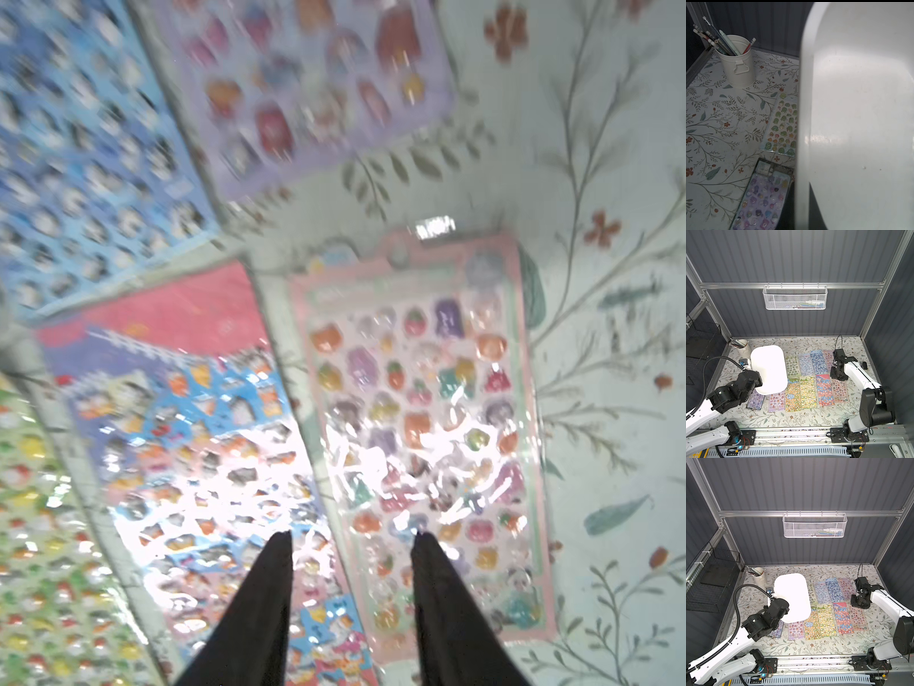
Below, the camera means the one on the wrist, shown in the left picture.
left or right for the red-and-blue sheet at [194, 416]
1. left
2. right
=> 1. left
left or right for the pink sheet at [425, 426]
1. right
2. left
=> 1. right
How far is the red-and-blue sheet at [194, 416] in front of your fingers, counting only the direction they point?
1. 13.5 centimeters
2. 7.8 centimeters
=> 2. 7.8 centimeters
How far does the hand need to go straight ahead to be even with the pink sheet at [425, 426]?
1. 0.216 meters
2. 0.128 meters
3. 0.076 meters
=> 3. 0.076 meters
